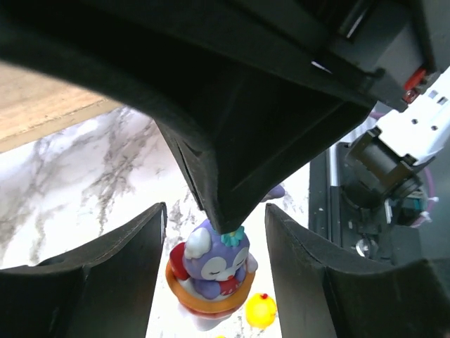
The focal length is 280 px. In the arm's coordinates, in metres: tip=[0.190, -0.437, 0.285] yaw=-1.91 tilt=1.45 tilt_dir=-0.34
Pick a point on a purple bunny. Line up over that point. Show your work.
Purple bunny: pixel (214, 257)
Where the gripper would land: (230, 292)
Error right in the image ≈ 0.001 m
Error up in the image ≈ -0.027 m (measured parallel to the ground, though from here the point appears above the landing spot)
Image right, in the arm's axes = (cos(yaw), sin(yaw)) = (cos(-1.91), sin(-1.91)) = (-0.333, -0.943)
Image up, in the arm's axes = (-sin(yaw), cos(yaw)) = (0.943, -0.333)
Move = error right × image right + error up × image up = 0.001 × (-0.333, -0.943) + (-0.027) × (0.943, -0.333) = (-0.026, 0.008) m
Goal = tip + move = (0.190, -0.437) + (-0.026, 0.008) = (0.164, -0.429) m
Distance to move = √((-0.026)² + 0.008²) = 0.027 m
Lined up to begin with (within 0.02 m)? 0.027 ≥ 0.02, so no
